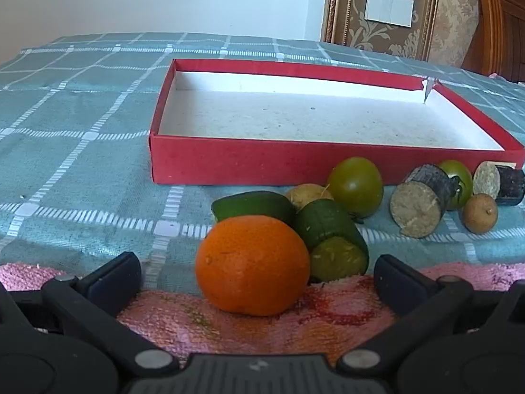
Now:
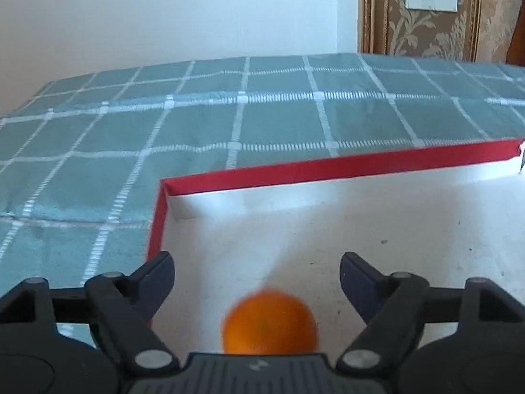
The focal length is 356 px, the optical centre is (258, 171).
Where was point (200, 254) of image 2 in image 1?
[192, 102]
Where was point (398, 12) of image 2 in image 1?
[357, 22]
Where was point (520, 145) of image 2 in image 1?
[423, 81]
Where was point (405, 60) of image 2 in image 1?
[354, 50]
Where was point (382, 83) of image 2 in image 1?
[330, 57]
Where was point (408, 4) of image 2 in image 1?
[367, 16]
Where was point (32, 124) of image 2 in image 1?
[55, 54]
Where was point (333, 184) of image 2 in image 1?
[282, 80]
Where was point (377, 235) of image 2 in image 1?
[308, 107]
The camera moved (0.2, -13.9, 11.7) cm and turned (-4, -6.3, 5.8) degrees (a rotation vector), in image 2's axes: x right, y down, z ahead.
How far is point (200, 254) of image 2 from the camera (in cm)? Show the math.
In image 1: (192, 102)
Lens distortion: small
With the camera's turn undone = (192, 102) rotated by (4, 6.3, -5.8) degrees = (223, 82)
Parallax in y = 82 - 254 = -172 px
Pixels from centre = 82 - 171 = -89 px
Depth = (focal length * move down - pixels from centre * move ahead) / parallax = (356 * (-13.9) - (-89) * 11.7) / (-172) = (-4948.4 - (-1041.3)) / (-172) = -3907.1 / (-172) = 22.7 cm
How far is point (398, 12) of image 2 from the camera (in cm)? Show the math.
In image 1: (357, 22)
Lens distortion: too large to triangulate
Depth ≈ 72.3 cm
